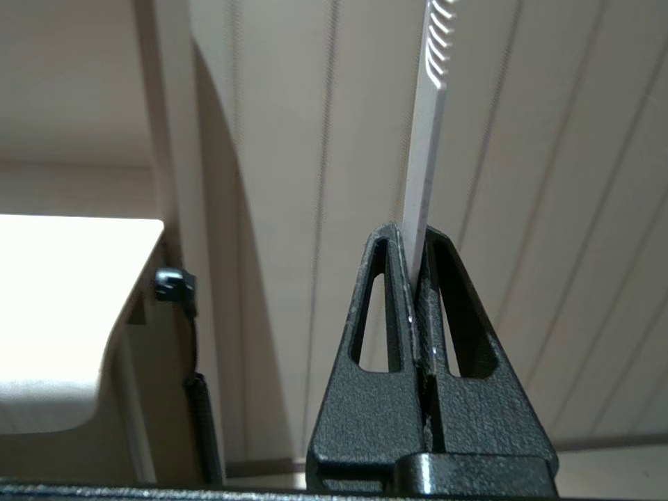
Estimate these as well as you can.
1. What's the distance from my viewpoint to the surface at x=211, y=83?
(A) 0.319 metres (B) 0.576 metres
B
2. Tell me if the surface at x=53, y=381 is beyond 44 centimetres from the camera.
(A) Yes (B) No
B
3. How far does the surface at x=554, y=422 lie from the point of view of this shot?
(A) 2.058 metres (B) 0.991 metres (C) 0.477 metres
B
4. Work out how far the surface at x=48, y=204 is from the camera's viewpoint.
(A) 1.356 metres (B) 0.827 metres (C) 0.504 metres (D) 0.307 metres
C
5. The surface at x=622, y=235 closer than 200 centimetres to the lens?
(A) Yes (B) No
A
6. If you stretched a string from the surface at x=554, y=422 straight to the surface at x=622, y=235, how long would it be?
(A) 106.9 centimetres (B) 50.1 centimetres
B
